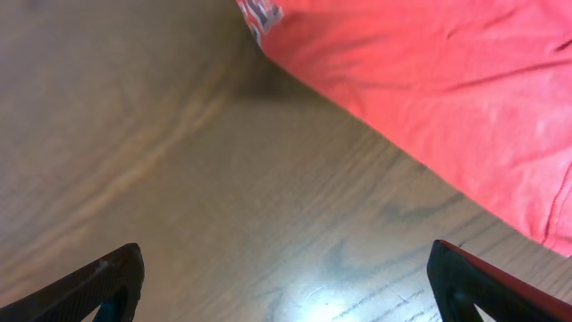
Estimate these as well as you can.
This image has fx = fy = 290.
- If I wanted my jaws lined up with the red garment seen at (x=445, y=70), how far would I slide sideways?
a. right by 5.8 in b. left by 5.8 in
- a
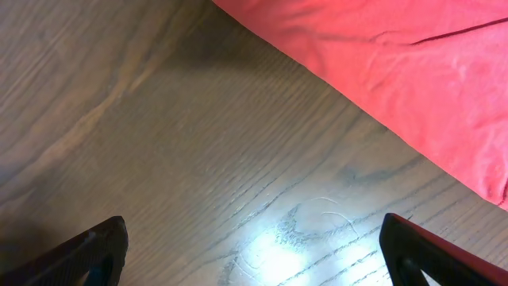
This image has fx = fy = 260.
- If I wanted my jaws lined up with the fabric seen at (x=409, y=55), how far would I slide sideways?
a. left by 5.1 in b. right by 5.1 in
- b
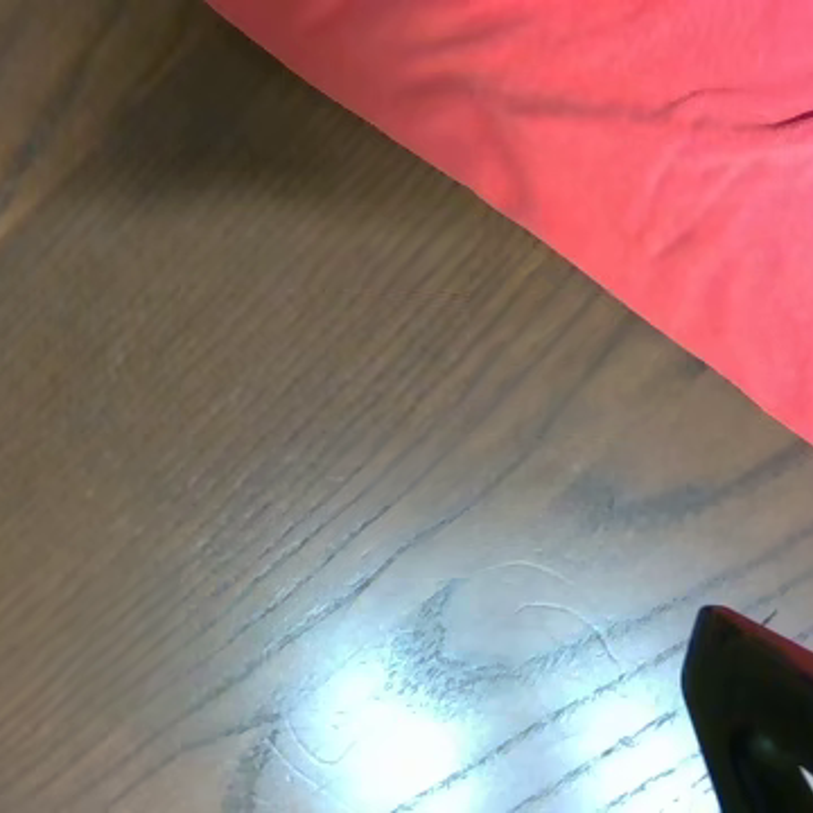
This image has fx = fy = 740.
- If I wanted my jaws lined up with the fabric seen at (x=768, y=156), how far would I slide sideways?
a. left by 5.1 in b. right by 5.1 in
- b
